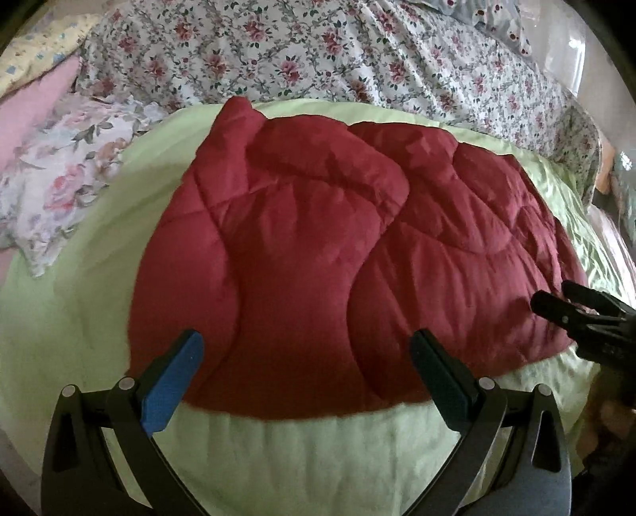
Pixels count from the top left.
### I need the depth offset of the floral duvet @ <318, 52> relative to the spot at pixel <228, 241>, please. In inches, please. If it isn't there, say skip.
~7.3 inches

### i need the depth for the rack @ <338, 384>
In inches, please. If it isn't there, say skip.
skip

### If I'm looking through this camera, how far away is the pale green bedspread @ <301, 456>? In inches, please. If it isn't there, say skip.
~5.7 inches

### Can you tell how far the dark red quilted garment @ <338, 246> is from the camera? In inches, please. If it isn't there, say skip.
~5.8 inches

